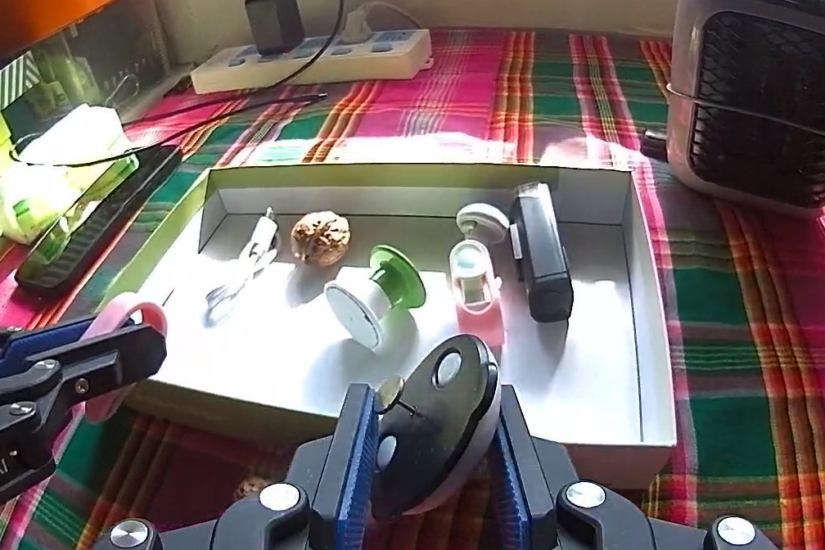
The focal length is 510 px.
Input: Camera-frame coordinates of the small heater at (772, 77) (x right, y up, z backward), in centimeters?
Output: [17.4, 9.8, -19.5]
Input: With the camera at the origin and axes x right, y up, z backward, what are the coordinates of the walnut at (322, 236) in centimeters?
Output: [-5.1, 1.8, -24.4]
